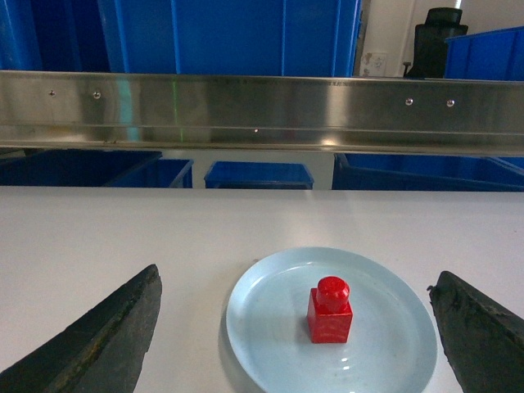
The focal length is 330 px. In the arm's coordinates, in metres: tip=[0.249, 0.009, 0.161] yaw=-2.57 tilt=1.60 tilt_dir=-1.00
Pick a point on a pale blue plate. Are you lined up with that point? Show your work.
Pale blue plate: pixel (270, 327)
Spot straight below the gripper: below the image
Gap right in the image ≈ -0.006 m
Gap up in the image ≈ 0.136 m
Image right, in the arm's axes = (cos(yaw), sin(yaw)) = (cos(-2.57), sin(-2.57)) = (-0.841, -0.541)
Image up, in the arm's axes = (-sin(yaw), cos(yaw)) = (0.541, -0.841)
Move = gap right × image right + gap up × image up = -0.006 × (-0.841, -0.541) + 0.136 × (0.541, -0.841) = (0.079, -0.111) m
Goal = tip + move = (0.249, 0.009) + (0.079, -0.111) = (0.328, -0.102) m
Distance to move = √(0.079² + (-0.111)²) = 0.136 m
Lined up (within 0.02 m)? 0.136 ≥ 0.02, so no
